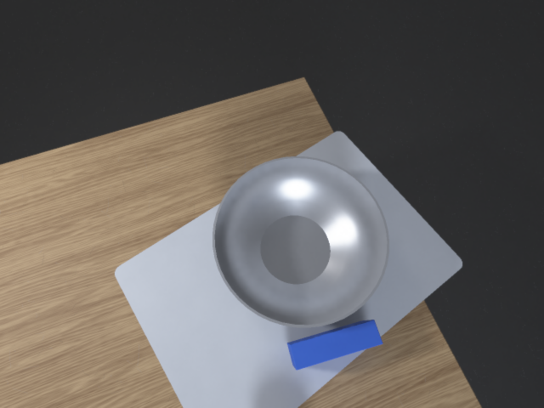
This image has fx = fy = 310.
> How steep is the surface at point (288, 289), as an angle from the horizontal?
30 degrees
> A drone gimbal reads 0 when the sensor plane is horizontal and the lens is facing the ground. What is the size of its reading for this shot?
22 degrees
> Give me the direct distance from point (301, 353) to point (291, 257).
14.8 cm
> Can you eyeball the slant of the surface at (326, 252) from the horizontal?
3 degrees
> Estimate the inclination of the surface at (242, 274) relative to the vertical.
45 degrees
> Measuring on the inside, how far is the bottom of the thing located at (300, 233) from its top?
8.8 cm
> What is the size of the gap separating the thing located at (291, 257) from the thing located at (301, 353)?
1.4 cm
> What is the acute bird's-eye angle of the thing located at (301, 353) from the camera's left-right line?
15 degrees
